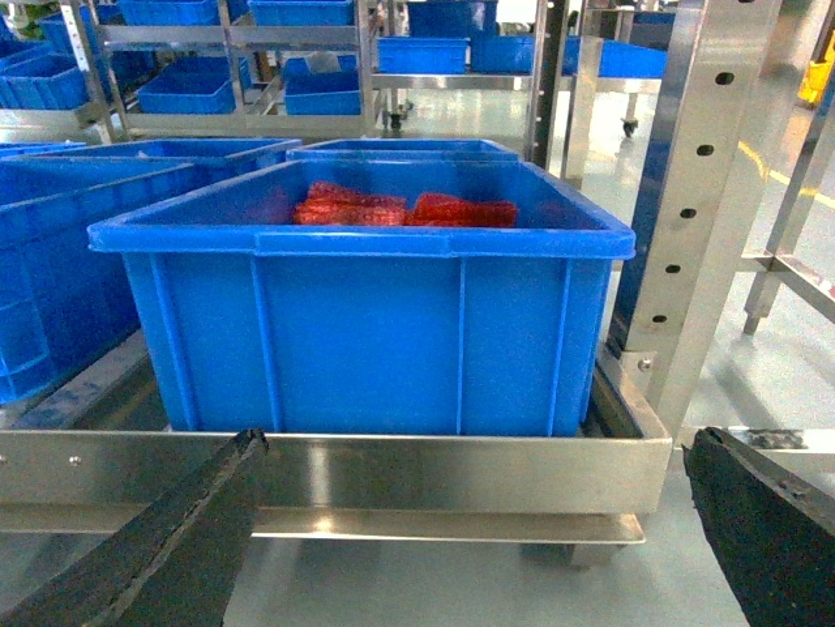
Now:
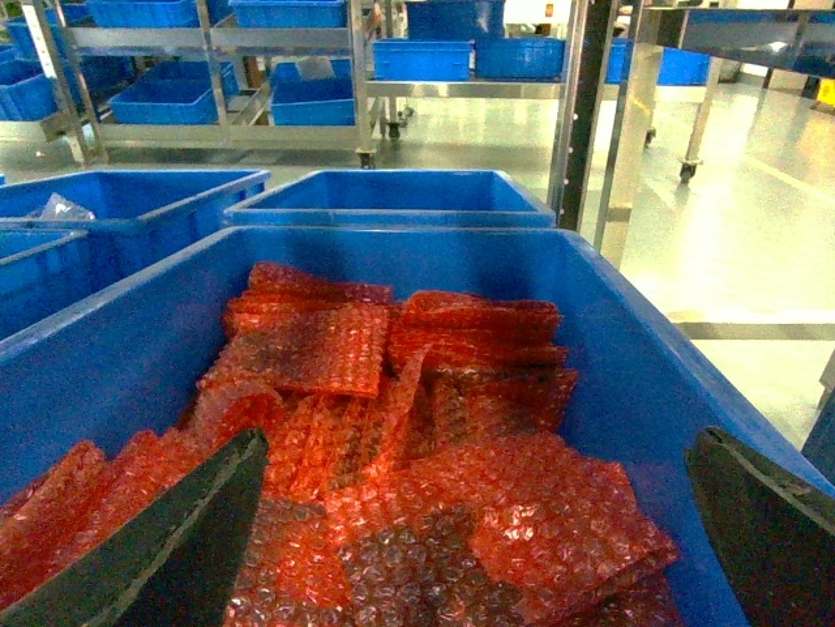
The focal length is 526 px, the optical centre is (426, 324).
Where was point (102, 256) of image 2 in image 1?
[199, 181]
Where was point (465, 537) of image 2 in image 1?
hidden
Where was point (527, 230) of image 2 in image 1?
[499, 162]
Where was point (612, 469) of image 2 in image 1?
hidden
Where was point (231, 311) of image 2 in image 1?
[298, 210]
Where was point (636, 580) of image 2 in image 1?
hidden
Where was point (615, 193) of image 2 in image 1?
[572, 150]
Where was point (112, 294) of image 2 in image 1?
[246, 176]
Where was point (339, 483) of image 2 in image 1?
hidden
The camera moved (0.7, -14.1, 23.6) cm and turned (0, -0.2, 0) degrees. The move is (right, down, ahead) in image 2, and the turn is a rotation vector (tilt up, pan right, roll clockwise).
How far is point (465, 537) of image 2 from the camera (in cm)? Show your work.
In image 1: hidden, so can't triangulate
Depth by eye ≈ 24.0 cm
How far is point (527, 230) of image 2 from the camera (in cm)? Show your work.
In image 1: (499, 162)
Lens distortion: small
With the camera's turn undone = (499, 162) rotated by (0, 0.2, 0) degrees = (501, 162)
Parallax in y = 162 - 230 = -68 px
Pixels from centre = 162 - 324 = -162 px
Depth = (focal length · move down - pixels from centre · move ahead) / parallax = (526 · (-14.1) - (-162) · 23.6) / (-68) = (-7416.6 - (-3823.2)) / (-68) = -3593.4 / (-68) = 52.8 cm
